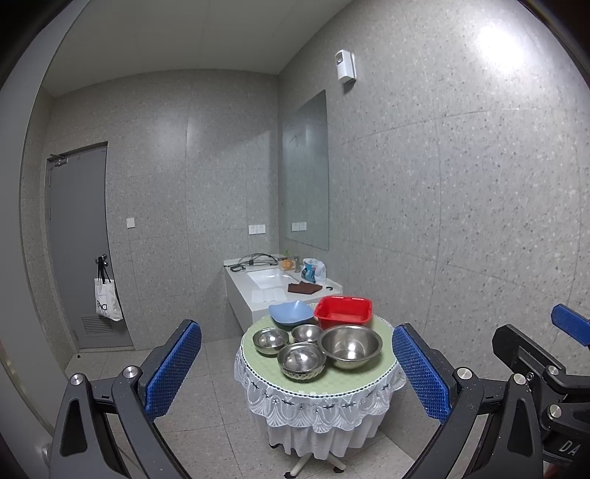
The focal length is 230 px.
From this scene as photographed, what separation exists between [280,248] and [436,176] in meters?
1.790

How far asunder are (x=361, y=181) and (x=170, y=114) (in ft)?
6.186

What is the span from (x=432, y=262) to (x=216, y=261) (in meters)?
1.875

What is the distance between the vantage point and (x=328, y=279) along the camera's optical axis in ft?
5.164

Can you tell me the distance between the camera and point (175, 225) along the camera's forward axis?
74.75 inches

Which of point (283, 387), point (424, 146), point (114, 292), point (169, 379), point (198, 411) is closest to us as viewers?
point (169, 379)

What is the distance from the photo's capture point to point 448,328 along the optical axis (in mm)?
758

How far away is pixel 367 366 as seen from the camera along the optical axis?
0.641m

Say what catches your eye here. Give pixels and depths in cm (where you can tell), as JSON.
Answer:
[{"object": "small round table", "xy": [368, 372], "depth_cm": 61.5}, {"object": "mirror", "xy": [306, 173]}, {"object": "white tote bag", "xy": [107, 300], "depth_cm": 156.7}, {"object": "large steel bowl", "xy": [350, 346], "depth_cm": 72.4}, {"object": "white sink counter", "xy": [276, 283], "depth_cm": 166.0}, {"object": "grey door", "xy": [79, 243]}]

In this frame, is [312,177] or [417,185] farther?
[312,177]

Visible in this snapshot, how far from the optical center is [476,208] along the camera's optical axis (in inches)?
24.13

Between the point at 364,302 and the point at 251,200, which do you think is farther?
the point at 251,200

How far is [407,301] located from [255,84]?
96.27 inches

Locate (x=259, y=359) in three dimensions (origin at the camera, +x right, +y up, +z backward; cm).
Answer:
(-11.7, -34.1, -69.7)

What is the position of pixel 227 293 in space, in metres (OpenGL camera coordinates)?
(-0.679, -0.374, -2.197)

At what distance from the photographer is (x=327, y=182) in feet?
4.823

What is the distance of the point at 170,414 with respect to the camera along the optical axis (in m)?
1.182

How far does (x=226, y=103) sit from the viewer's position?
6.054 feet
